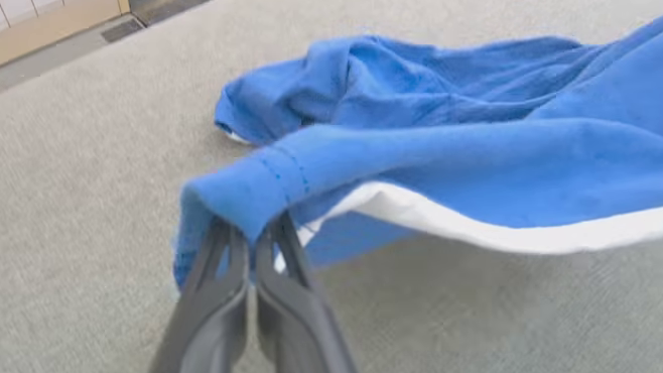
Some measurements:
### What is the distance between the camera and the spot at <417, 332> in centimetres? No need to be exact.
27

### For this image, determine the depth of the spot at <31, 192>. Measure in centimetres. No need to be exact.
27

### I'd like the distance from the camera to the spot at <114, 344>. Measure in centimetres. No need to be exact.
23

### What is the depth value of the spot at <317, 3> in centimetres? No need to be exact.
42

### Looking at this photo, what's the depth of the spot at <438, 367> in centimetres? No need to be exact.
27

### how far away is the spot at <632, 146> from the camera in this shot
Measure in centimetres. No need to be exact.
18

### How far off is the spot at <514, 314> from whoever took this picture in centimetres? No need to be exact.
29

